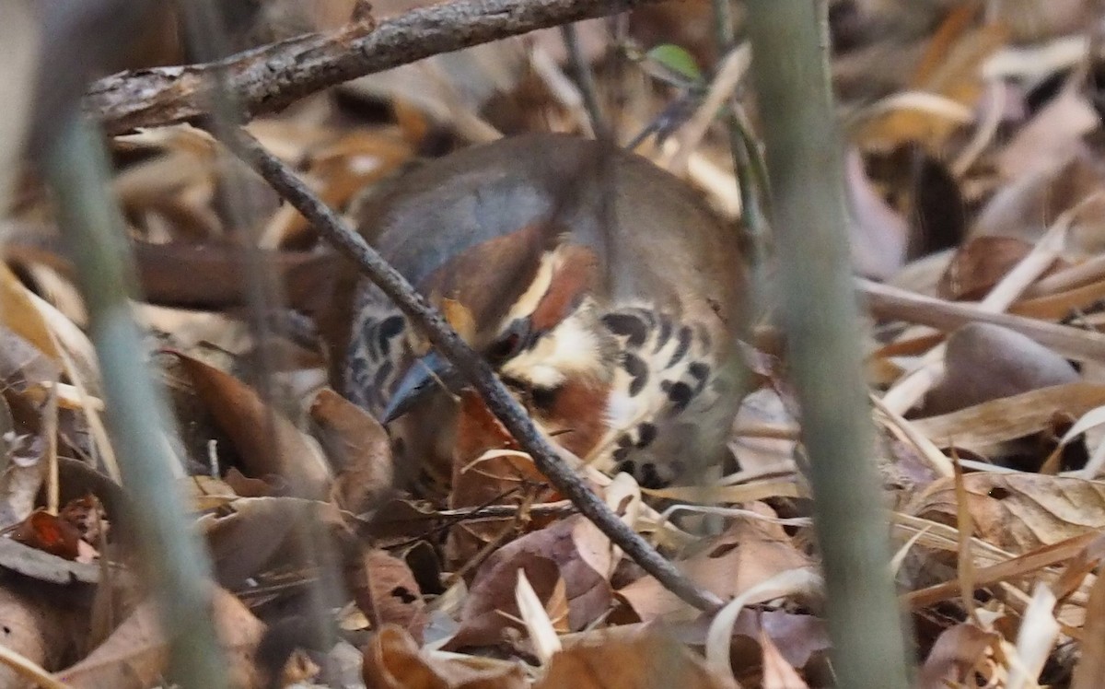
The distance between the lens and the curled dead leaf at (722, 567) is 44.8 cm.
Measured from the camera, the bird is 54.5 cm away.
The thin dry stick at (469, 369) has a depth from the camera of 39.5 cm.
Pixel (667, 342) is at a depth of 57.3 cm.
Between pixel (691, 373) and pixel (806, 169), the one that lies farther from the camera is pixel (691, 373).
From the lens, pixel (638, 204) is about 61.7 cm away.
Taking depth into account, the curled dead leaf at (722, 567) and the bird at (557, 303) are 12.0 cm apart.
